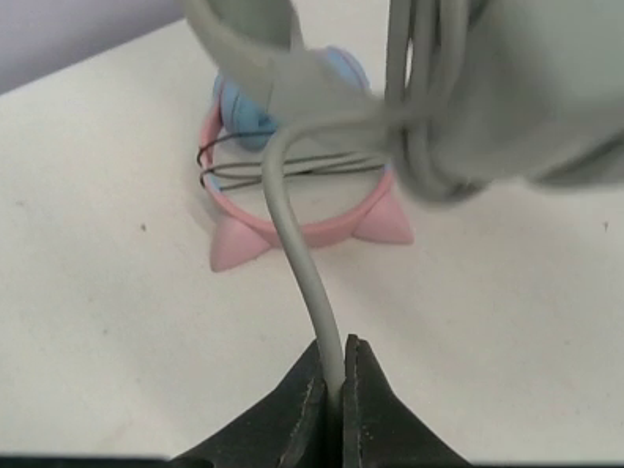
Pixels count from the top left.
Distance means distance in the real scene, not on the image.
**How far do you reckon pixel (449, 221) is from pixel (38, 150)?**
approx. 39.9 centimeters

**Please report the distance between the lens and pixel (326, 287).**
approx. 50.8 centimeters

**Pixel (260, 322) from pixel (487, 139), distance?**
approx. 39.3 centimeters

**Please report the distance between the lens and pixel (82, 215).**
approx. 57.1 centimeters

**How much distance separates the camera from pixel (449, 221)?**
approx. 54.5 centimeters

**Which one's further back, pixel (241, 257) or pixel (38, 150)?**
pixel (38, 150)

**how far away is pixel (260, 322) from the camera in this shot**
approx. 49.1 centimeters

